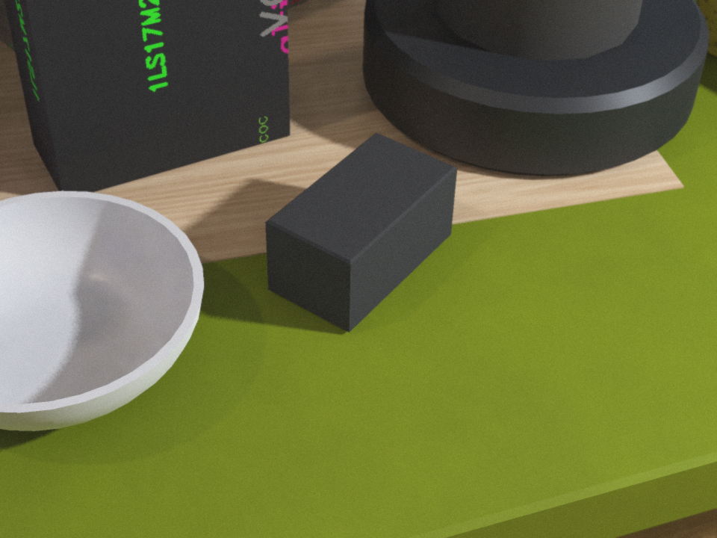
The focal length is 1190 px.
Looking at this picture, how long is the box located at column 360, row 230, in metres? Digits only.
0.069

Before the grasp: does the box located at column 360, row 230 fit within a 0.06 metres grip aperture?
Yes.

